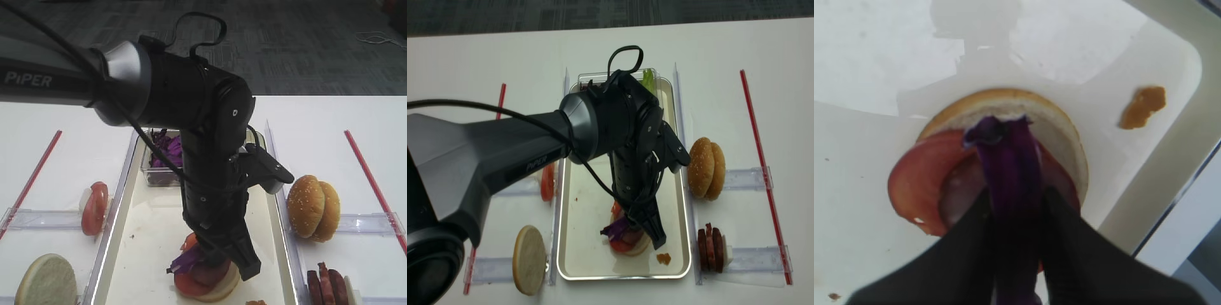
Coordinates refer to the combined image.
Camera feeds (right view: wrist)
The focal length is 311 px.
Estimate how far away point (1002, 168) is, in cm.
10.3
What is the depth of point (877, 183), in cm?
16.3
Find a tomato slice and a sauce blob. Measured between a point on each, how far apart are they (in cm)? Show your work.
Tomato slice: at (916, 184), depth ≈ 14.1 cm
Sauce blob: at (1144, 106), depth ≈ 15.8 cm
Gap in the image plane ≈ 11.6 cm
Depth gap = 15.8 − 14.1 = 1.7 cm
Straight-line distance = √(gap in the image plane² + depth gap²) = √(11.6² + 1.7²) = 11.7 cm
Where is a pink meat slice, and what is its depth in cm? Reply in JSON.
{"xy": [957, 190], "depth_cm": 13.1}
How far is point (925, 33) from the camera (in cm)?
13.8
